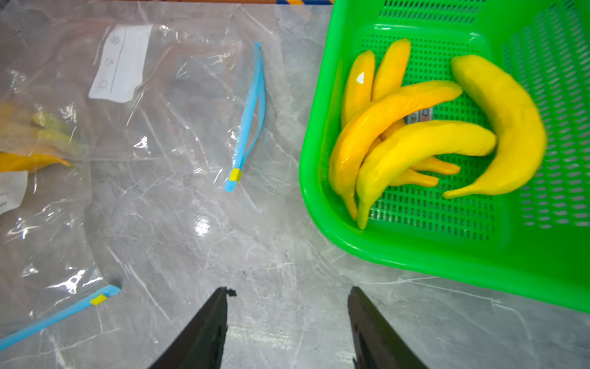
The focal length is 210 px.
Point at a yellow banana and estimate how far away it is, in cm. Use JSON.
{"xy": [422, 140], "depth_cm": 19.8}
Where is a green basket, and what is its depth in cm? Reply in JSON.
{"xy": [511, 242], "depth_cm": 22.1}
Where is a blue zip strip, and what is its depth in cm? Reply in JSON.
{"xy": [109, 290], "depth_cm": 24.2}
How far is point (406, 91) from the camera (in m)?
0.216
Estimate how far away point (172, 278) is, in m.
0.243
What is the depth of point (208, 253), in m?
0.248
